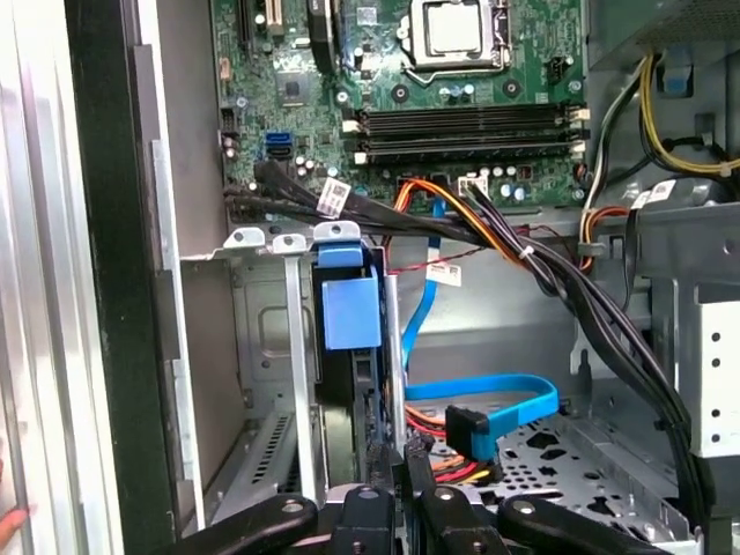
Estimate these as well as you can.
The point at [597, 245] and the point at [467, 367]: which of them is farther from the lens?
the point at [467, 367]
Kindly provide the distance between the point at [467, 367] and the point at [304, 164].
about 7.2 inches
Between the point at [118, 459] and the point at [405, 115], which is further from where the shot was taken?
the point at [405, 115]
